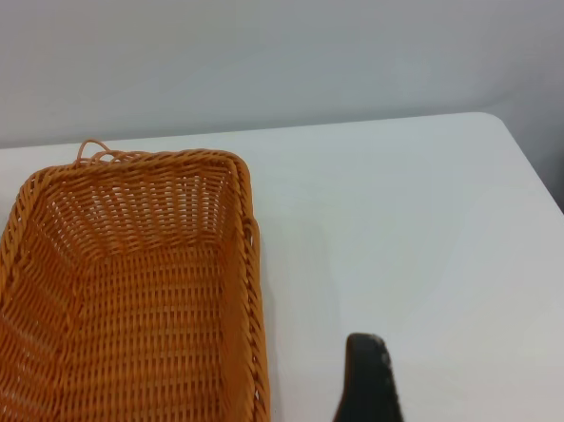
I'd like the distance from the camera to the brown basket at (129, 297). 48.9 centimeters.
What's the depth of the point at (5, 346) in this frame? 39.1 centimeters.
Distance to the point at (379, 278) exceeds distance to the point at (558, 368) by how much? 6.8 centimeters.
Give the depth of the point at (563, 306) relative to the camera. 48.2 centimeters.
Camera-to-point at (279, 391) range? 43.0 centimeters.
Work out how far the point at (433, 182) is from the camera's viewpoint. 60.0 centimeters.
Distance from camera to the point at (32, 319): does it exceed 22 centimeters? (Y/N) Y.
